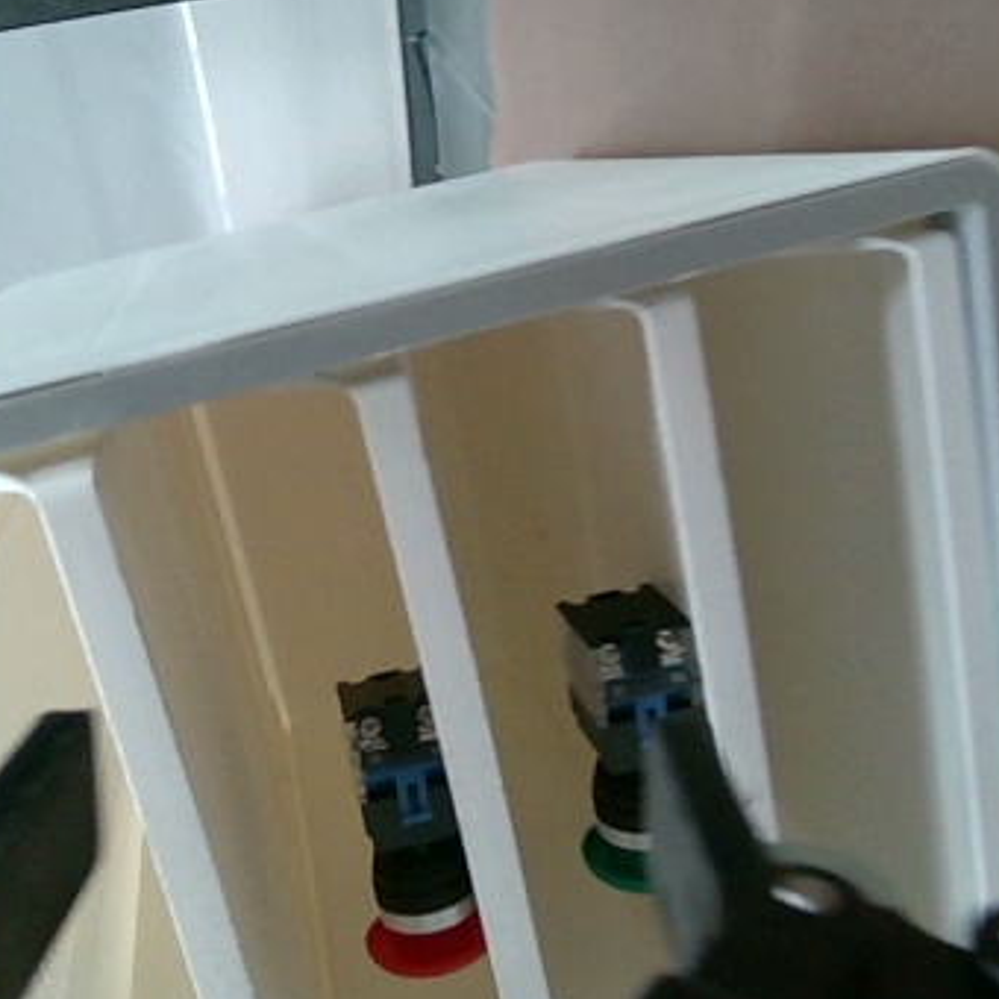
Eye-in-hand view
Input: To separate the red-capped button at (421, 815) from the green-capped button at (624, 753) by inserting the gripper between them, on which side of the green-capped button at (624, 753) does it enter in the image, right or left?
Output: left
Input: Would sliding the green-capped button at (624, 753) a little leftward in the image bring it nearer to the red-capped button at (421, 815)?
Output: yes
